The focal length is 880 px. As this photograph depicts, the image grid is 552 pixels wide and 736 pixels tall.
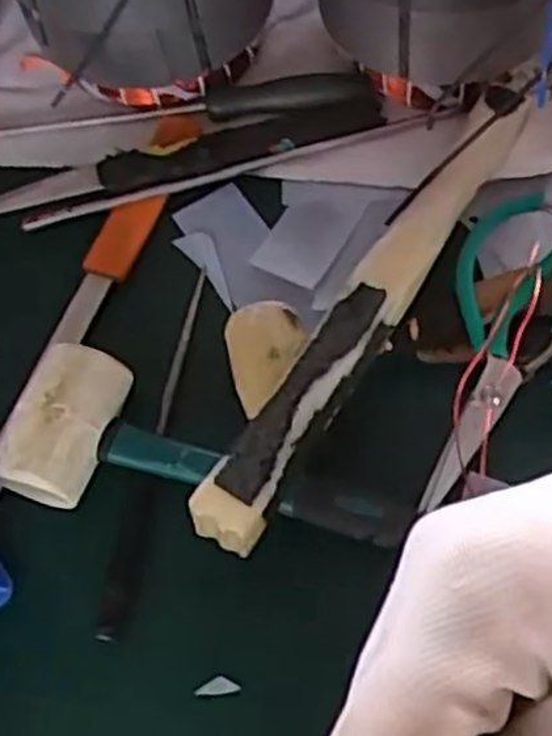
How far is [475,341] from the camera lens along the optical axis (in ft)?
1.557

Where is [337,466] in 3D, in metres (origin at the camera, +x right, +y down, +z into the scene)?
(0.041, 0.064, 0.588)

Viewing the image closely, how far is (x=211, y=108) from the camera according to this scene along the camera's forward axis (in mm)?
559

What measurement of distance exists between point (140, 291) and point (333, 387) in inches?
6.42

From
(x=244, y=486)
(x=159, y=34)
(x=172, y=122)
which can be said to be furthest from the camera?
(x=172, y=122)

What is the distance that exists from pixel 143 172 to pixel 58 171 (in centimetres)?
6.2

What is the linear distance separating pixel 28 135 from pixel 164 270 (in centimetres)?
13.0

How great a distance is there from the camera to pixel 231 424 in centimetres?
46.7

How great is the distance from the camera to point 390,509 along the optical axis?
43.6 cm

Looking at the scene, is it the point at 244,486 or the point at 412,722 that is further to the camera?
the point at 244,486

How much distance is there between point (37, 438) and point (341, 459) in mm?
216

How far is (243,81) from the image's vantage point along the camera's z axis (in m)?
0.566

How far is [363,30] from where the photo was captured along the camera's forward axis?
1.631 feet

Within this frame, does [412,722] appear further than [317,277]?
No

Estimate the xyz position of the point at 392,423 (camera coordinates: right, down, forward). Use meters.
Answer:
(0.077, 0.036, 0.580)

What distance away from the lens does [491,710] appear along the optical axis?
18.1 centimetres

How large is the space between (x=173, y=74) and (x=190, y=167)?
5.6 cm

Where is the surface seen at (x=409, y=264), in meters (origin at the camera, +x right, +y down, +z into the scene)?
(0.070, -0.054, 0.455)

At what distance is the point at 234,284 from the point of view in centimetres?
51.4

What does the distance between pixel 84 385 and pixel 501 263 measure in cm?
24.0

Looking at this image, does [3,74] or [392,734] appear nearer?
[392,734]

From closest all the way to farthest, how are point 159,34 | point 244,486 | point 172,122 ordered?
point 244,486 → point 159,34 → point 172,122

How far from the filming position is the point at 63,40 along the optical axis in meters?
0.512
